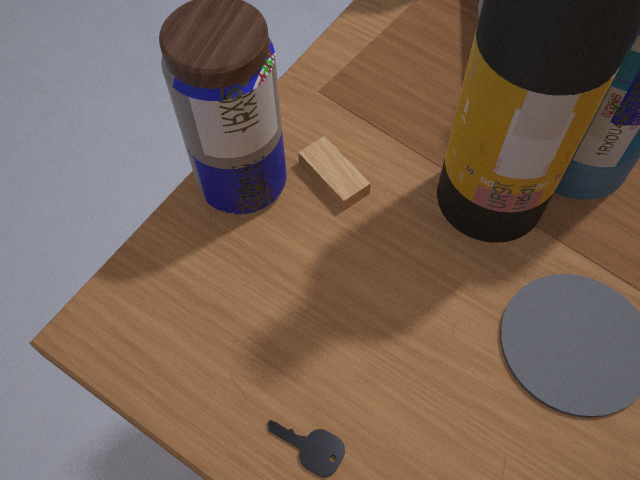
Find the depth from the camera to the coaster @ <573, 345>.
Approx. 42.6 centimetres.
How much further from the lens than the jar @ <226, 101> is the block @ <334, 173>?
Approx. 10.9 centimetres.
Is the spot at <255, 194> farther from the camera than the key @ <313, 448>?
Yep.
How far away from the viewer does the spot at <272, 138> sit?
Approx. 42.4 centimetres.
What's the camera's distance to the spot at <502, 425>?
Approx. 40.6 centimetres.
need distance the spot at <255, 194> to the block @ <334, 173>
Approx. 6.1 centimetres.
